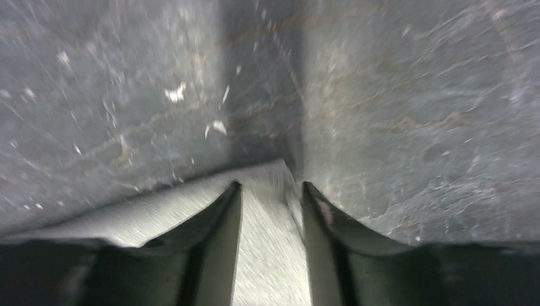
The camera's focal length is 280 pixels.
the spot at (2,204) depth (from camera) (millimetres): 162
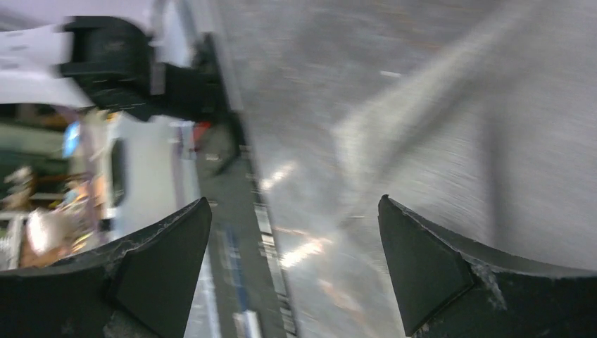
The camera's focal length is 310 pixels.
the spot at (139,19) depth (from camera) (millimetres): 584
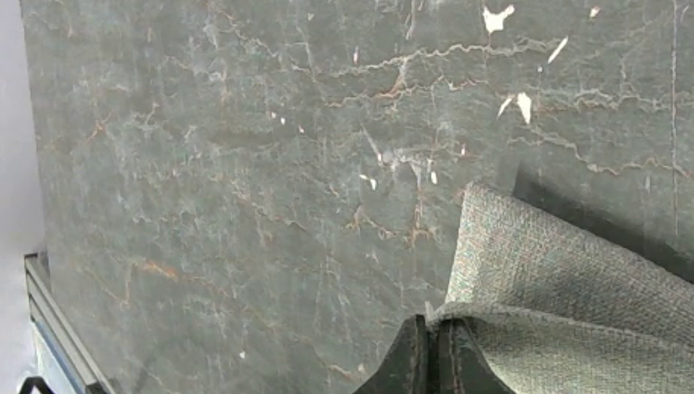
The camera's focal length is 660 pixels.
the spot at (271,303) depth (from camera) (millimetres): 307
